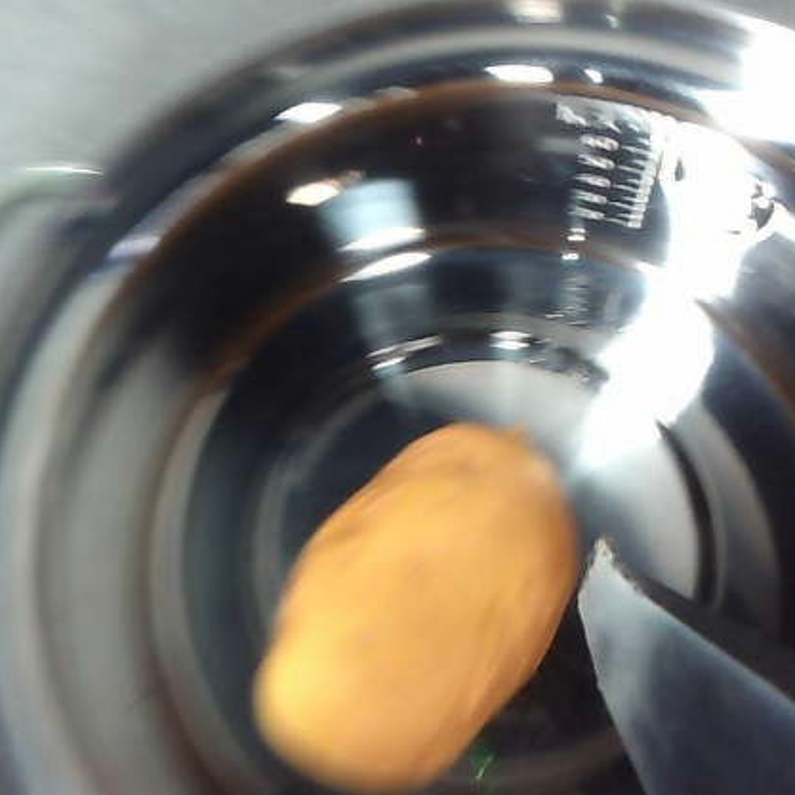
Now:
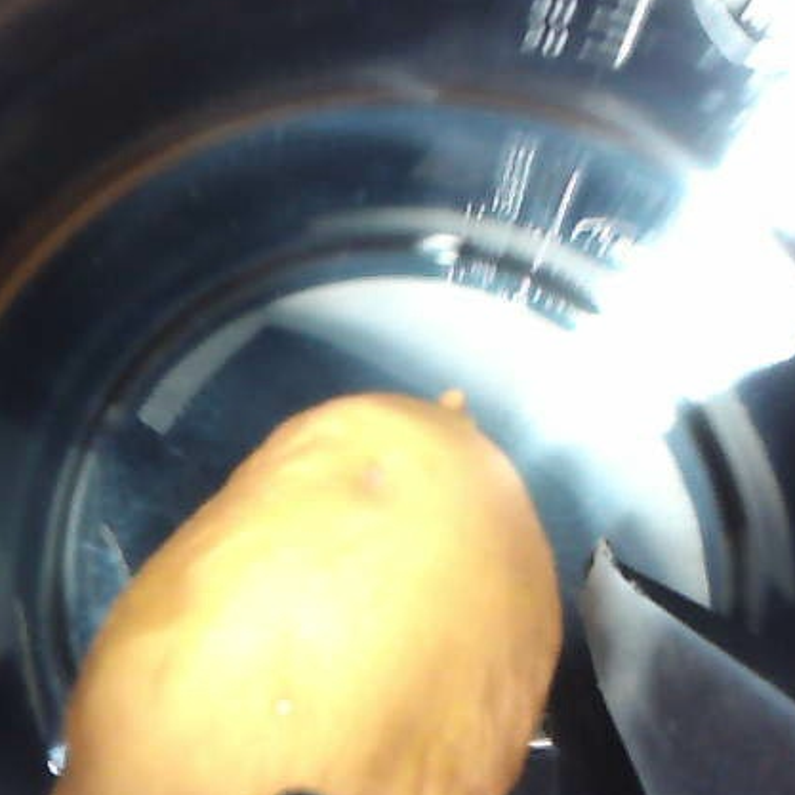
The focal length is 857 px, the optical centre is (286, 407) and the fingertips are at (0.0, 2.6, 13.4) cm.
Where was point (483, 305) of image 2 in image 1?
[539, 376]
